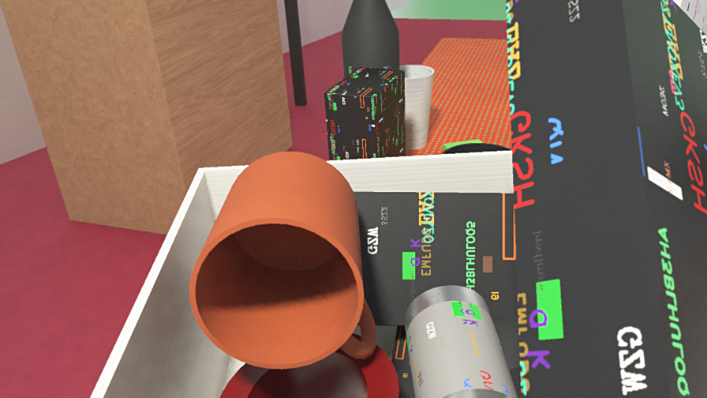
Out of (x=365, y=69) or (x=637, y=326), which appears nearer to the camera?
(x=637, y=326)

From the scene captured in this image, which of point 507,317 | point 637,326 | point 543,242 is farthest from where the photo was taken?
point 507,317

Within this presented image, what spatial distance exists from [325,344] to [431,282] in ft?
0.462

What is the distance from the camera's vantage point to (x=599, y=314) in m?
0.218

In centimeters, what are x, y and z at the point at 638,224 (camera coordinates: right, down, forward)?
(10.2, 0.9, 21.6)

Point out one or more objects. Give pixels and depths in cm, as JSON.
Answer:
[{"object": "mug", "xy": [284, 268], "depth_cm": 42.9}, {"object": "cup", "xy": [417, 104], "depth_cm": 86.2}]

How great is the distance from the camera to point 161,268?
36.1 centimetres

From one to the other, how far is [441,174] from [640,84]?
0.815 feet

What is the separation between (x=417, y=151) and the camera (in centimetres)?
89.8

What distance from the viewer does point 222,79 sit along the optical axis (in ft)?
7.049

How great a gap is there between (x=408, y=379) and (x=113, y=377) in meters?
0.220

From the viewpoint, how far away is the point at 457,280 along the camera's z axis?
45.4 centimetres

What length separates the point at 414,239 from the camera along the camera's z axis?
453 millimetres

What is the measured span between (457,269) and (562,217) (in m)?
0.218

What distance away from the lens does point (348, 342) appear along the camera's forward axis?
1.129 ft

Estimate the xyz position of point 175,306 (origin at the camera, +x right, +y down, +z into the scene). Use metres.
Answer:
(-0.114, 0.068, 0.384)

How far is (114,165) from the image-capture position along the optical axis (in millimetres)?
2057

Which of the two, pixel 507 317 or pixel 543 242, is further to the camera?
pixel 507 317
